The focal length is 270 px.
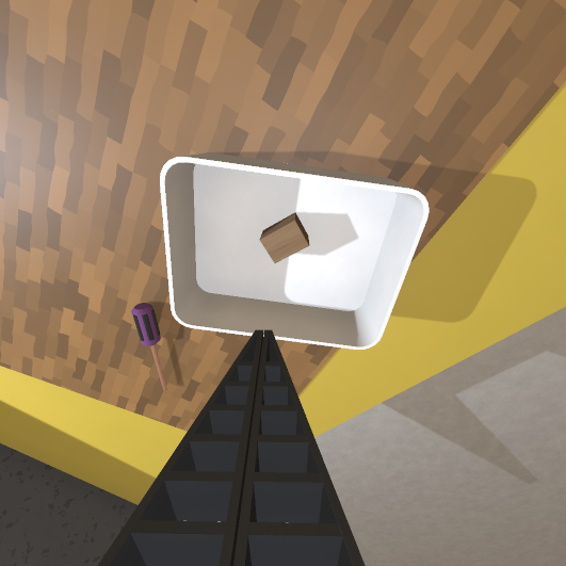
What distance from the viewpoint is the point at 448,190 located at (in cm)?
21.8

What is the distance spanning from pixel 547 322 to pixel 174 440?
1367mm

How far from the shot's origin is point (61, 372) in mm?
341

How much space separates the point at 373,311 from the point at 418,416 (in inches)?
55.76

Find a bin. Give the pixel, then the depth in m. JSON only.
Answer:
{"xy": [305, 285], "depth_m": 0.262}

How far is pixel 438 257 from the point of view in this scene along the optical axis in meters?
0.248

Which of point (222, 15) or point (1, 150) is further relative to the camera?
point (1, 150)

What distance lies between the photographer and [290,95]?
0.193m

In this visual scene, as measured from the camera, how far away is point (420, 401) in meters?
1.296

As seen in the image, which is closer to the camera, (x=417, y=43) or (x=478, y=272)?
(x=417, y=43)

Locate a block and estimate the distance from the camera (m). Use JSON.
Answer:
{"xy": [285, 238], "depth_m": 0.213}

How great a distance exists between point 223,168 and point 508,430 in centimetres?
186.0

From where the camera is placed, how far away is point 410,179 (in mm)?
216

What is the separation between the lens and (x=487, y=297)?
10.46 inches

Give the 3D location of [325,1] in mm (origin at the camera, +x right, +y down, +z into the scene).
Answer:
(27, -177, 169)

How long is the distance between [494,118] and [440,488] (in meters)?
2.170

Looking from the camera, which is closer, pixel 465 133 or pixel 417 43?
pixel 417 43

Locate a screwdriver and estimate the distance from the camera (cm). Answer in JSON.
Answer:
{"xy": [148, 332], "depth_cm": 27.8}

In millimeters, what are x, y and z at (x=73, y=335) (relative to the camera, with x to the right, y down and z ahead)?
(-243, 61, 311)

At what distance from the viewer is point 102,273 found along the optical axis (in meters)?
0.270
